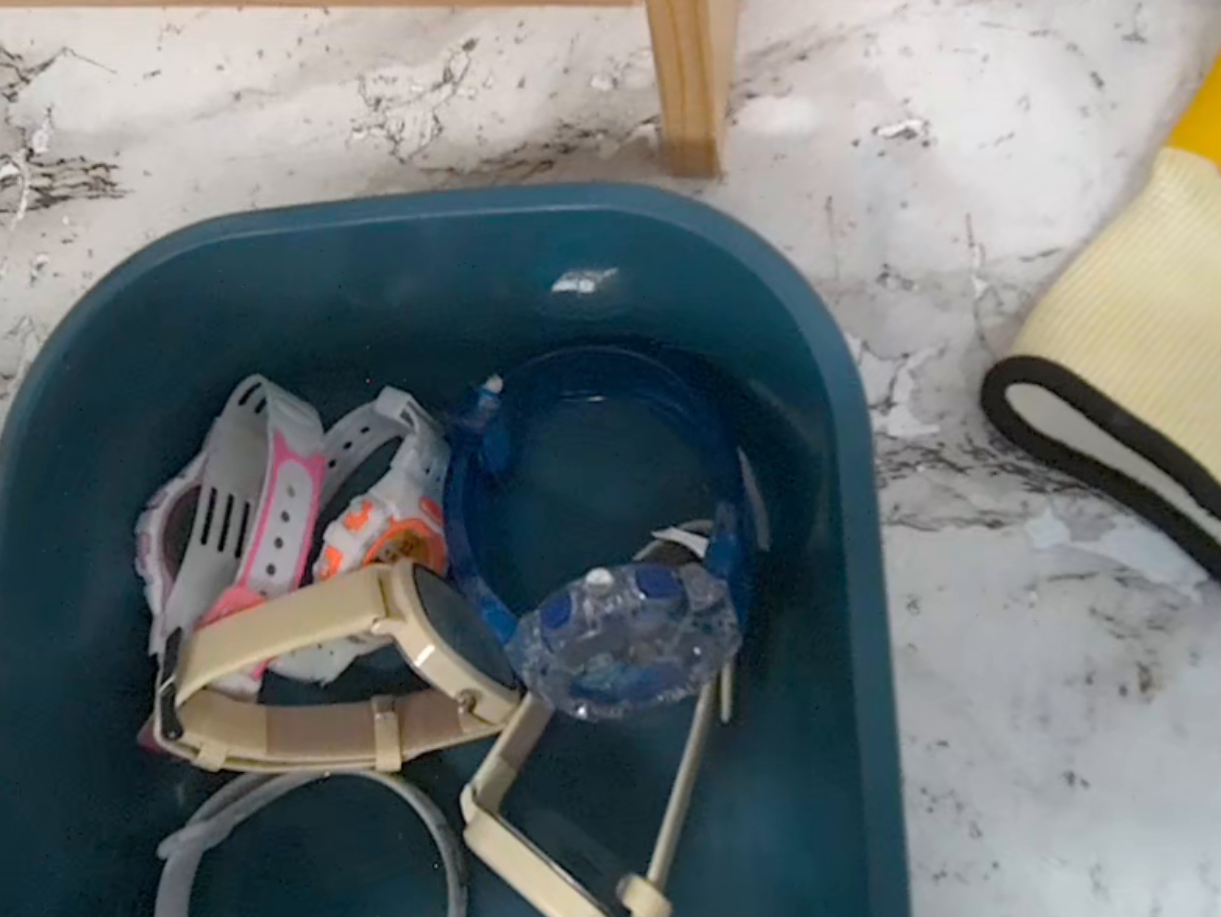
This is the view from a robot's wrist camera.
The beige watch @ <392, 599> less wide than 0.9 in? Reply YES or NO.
NO
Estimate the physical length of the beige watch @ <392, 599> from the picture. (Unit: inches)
~2.7 in
